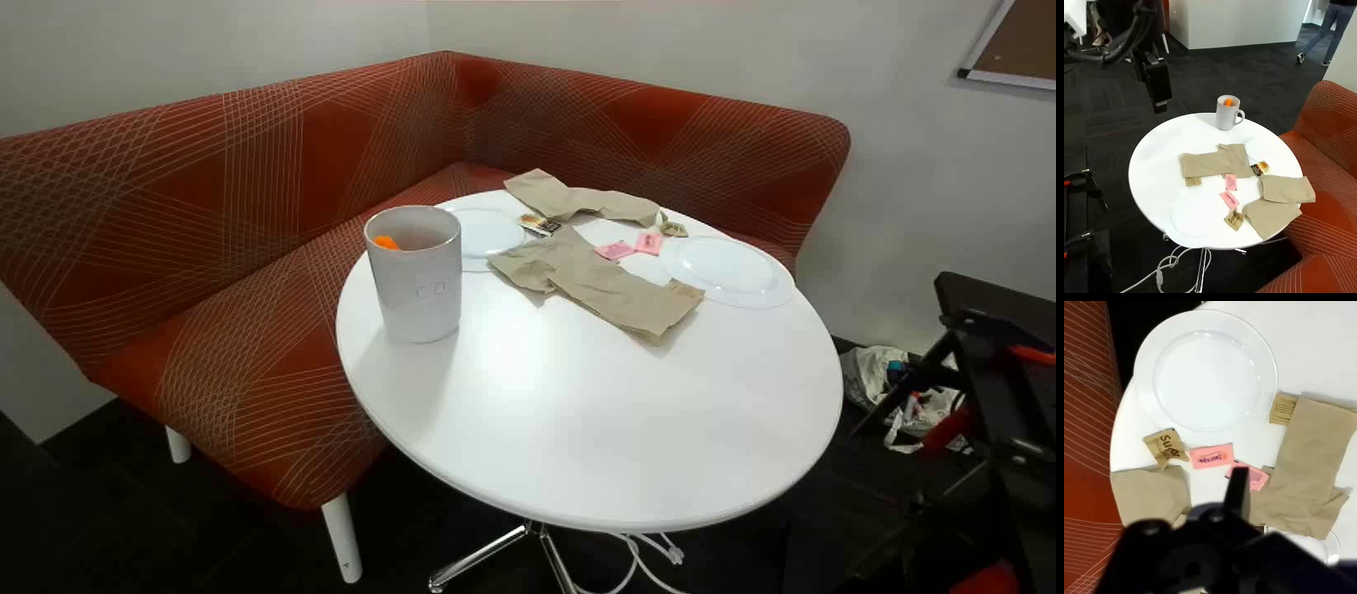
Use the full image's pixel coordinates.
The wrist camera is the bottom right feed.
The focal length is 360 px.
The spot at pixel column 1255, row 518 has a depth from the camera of 59.8 centimeters.
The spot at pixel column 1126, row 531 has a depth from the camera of 11.4 centimeters.
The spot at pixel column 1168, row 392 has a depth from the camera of 50.6 centimeters.
